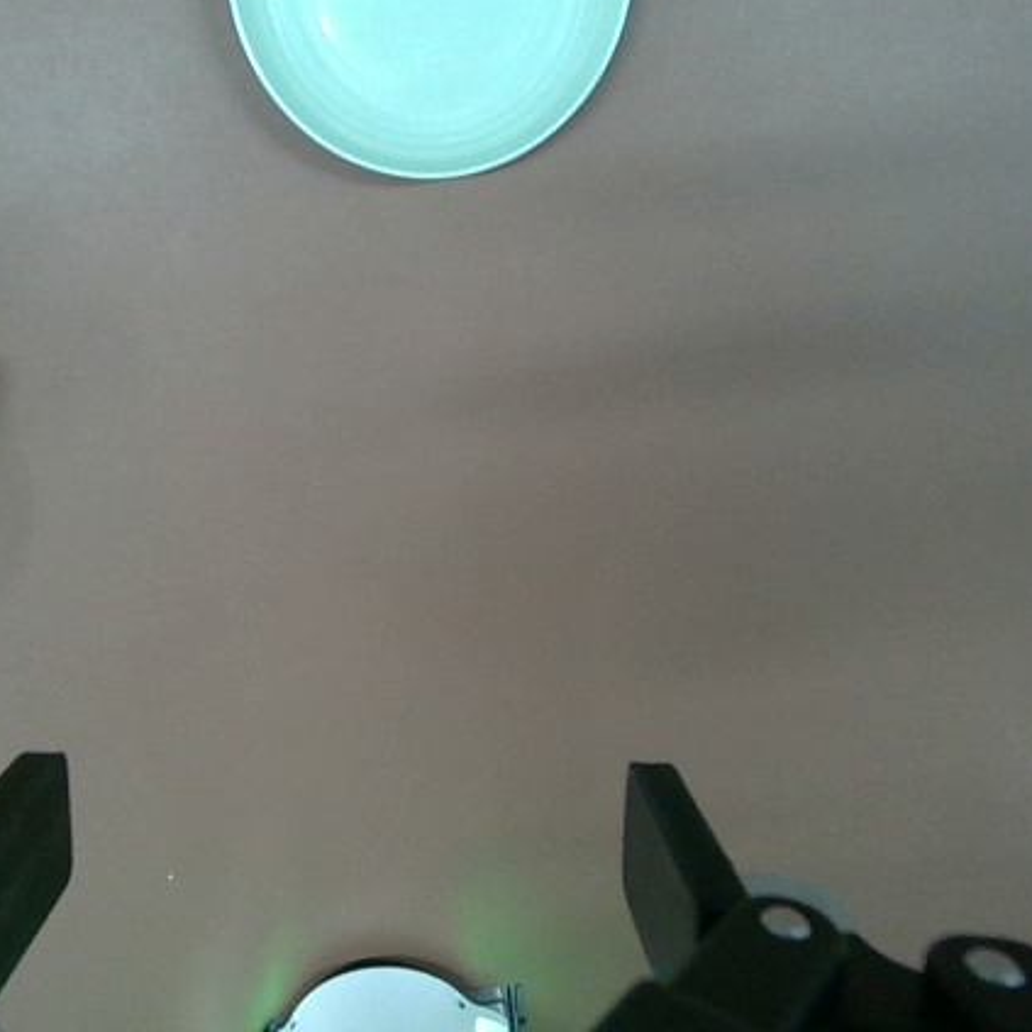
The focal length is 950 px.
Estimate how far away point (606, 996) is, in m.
0.71
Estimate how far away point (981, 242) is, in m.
0.54
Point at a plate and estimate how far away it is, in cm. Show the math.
Pixel: (430, 8)
Edges: (235, 19), (623, 19)
Span in pixels = 623 − 235 = 388 px
Physical span ≈ 19.2 cm
Distance from the camera = focal length × physical span / span in pixels = 950 × 19.2 / 388 = 47.0 cm
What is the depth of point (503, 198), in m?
0.52
